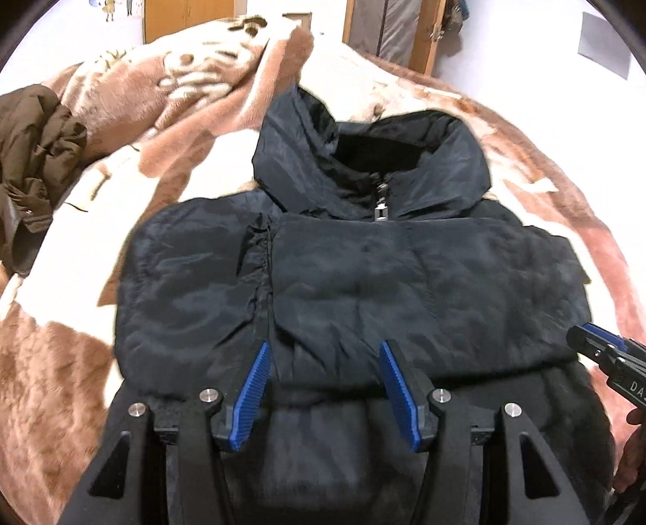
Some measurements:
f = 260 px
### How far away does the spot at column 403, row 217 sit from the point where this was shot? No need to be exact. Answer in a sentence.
In this image, the depth of the spot at column 403, row 217 is roughly 0.25 meters.

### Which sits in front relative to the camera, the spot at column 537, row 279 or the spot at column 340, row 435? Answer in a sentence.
In this photo, of the spot at column 537, row 279 and the spot at column 340, row 435, the one closer to the camera is the spot at column 340, row 435.

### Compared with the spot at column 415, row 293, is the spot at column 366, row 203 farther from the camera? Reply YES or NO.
YES.

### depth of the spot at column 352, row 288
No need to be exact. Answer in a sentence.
Seen from the camera, the spot at column 352, row 288 lies at a depth of 0.17 meters.

